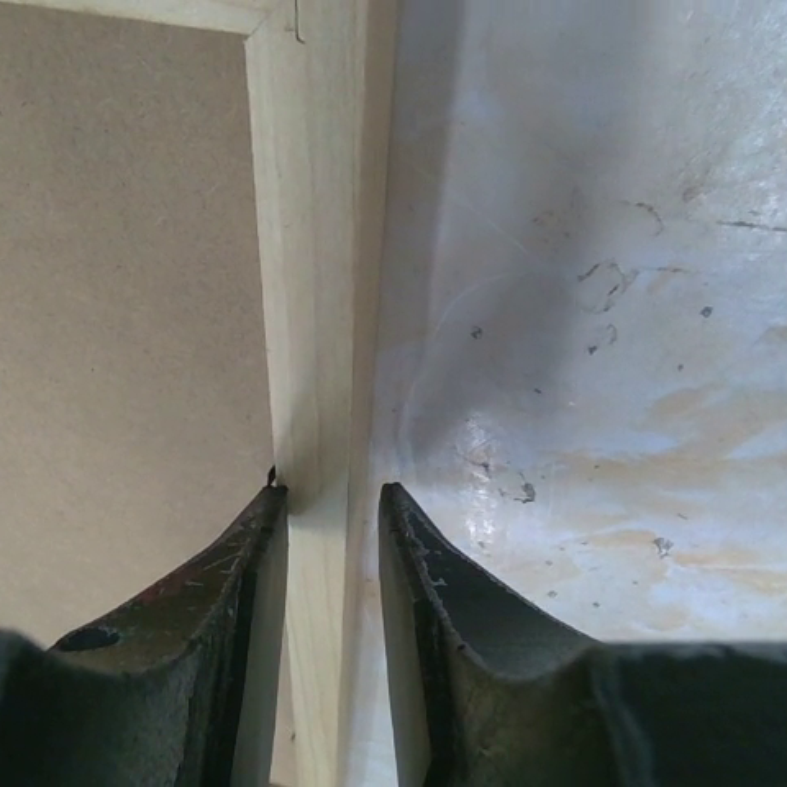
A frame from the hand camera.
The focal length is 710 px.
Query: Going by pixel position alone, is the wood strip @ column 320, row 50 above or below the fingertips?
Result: Above.
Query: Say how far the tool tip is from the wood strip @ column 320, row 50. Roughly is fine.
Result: Approximately 3 in.
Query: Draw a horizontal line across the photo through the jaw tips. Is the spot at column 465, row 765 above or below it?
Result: Below.
